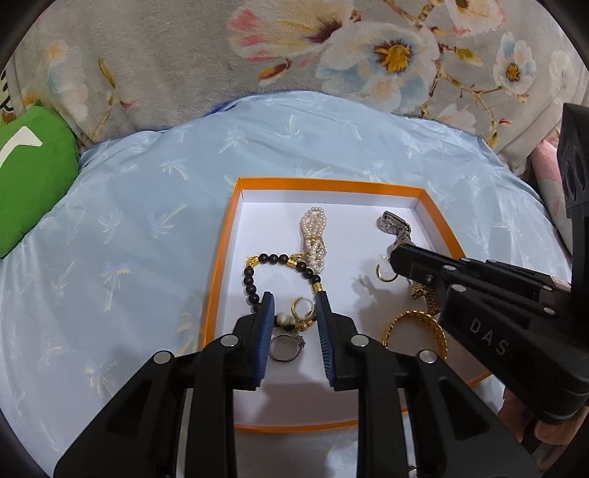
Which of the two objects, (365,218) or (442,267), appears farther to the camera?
(365,218)

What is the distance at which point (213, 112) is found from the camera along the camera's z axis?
33.3 centimetres

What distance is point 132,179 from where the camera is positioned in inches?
9.12

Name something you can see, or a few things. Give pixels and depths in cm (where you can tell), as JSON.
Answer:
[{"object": "gold chain bracelet", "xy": [416, 327]}, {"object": "floral blanket", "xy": [295, 48], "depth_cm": 24.9}, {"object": "dark bead bracelet", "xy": [254, 279]}, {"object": "silver ring", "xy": [285, 346]}, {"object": "light blue palm-print cloth", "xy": [129, 228], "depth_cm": 19.1}, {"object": "orange box", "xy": [221, 257], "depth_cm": 15.4}]

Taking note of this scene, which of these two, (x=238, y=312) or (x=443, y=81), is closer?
(x=238, y=312)

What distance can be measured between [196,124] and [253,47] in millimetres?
153

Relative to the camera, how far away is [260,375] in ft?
0.222

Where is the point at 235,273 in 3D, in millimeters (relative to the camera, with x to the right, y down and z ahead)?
(-47, 27, 175)

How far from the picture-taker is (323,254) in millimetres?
190

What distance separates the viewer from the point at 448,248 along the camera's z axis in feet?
0.600

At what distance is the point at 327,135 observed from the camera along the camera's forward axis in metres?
0.285

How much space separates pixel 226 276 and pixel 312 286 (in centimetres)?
6.6

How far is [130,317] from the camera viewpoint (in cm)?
13.7

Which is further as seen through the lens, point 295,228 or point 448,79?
point 448,79

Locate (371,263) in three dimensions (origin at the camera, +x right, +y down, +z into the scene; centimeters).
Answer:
(6.7, 2.1, 18.9)

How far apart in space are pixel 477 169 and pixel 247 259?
0.405 meters

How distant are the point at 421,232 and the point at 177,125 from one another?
39.7 centimetres

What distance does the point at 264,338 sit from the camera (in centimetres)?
8.2
